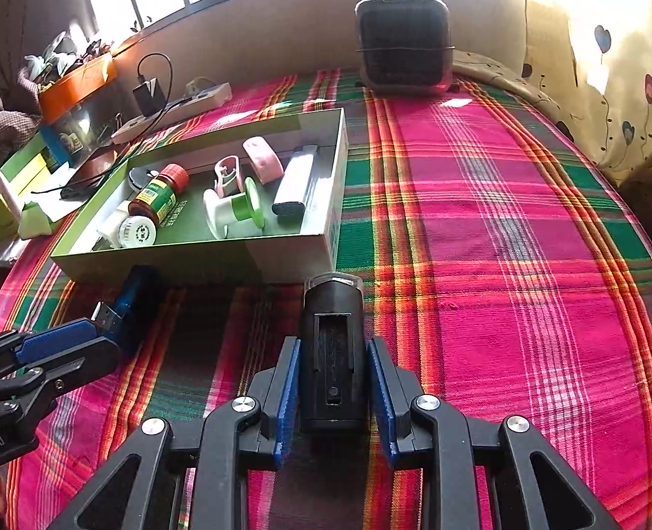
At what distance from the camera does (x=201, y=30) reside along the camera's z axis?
44.3 centimetres

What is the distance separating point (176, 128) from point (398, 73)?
1.114ft

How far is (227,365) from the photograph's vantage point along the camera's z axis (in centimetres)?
13.5

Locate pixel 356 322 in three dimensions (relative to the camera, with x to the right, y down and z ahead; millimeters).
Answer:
(12, 22, 116)

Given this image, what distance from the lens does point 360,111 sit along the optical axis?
0.988 ft

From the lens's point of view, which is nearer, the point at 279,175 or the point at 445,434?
the point at 445,434

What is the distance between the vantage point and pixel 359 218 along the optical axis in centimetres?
18.5

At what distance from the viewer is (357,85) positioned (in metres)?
0.374

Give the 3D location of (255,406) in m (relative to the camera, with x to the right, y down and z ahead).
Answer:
(-0.020, 0.040, 0.077)

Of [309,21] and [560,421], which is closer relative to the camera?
[560,421]

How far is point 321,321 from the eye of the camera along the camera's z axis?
0.381 feet

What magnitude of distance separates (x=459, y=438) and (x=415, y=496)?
0.049 meters

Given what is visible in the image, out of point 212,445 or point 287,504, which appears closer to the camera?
point 212,445

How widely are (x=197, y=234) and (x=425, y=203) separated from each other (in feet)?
0.521

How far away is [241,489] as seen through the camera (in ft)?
0.171

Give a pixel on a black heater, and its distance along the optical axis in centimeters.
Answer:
(404, 47), 27.5 centimeters

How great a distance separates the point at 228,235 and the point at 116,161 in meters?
0.356

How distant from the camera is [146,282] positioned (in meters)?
0.157
